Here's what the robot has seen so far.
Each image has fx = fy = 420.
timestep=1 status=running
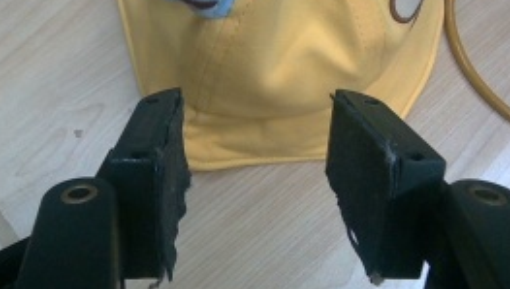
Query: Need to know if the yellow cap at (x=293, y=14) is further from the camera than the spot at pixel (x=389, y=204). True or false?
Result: true
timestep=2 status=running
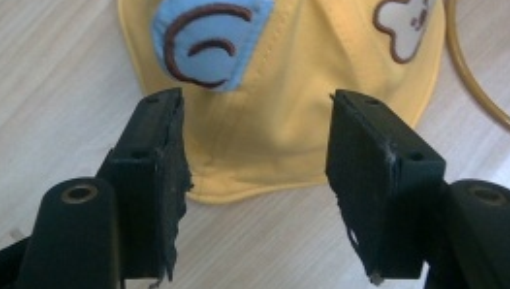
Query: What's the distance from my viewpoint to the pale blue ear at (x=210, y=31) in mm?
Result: 134 mm
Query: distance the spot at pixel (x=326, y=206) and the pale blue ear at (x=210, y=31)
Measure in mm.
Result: 150 mm
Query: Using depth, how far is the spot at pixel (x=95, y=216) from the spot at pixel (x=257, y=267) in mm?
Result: 194 mm
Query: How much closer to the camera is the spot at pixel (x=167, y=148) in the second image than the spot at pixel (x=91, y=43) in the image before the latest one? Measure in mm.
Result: 165 mm
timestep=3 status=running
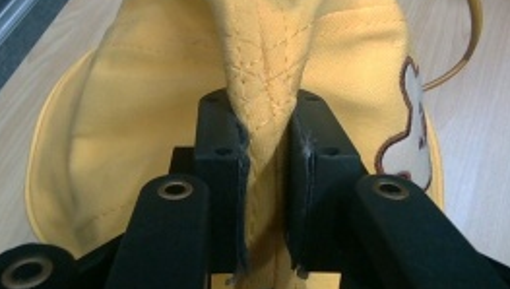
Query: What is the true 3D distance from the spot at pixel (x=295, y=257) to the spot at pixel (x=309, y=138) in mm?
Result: 25 mm
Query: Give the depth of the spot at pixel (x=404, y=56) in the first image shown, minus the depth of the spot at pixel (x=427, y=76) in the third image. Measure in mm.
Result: -259 mm
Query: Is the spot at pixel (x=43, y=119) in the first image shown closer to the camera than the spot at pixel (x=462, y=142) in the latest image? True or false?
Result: true
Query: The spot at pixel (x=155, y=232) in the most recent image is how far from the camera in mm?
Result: 64 mm
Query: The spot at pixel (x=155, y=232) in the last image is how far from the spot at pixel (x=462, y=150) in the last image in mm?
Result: 458 mm
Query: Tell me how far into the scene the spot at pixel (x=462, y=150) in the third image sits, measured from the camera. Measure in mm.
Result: 459 mm
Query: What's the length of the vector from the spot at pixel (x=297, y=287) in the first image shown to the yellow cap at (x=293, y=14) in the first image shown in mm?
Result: 138 mm
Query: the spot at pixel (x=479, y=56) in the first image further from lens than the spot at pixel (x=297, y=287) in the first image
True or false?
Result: true
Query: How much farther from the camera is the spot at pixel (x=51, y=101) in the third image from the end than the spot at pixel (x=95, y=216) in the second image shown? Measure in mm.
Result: 174 mm
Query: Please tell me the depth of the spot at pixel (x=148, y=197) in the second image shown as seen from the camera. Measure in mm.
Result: 76 mm
